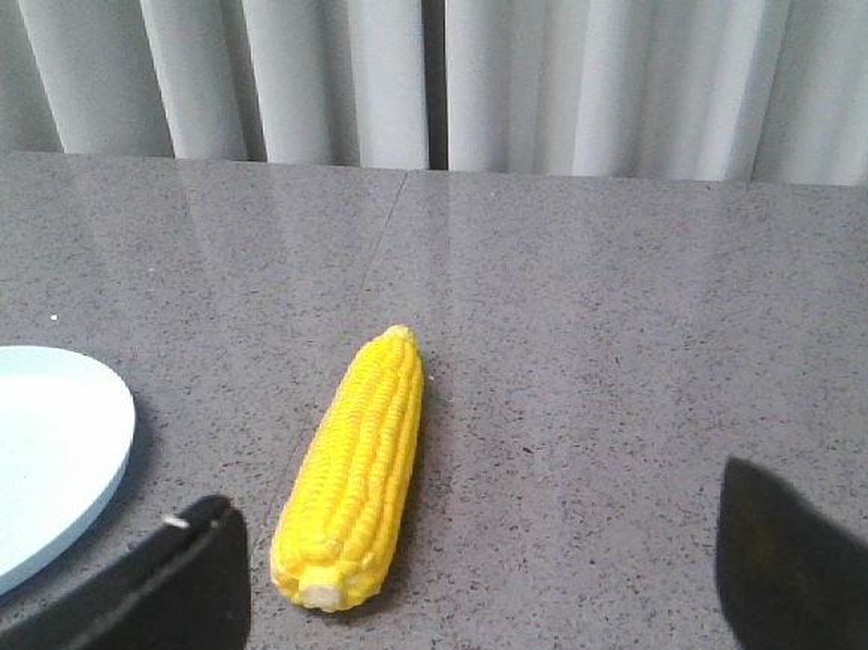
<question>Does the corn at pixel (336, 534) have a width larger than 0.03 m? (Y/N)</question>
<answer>Y</answer>
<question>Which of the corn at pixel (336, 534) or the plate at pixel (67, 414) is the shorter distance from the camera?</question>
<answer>The corn</answer>
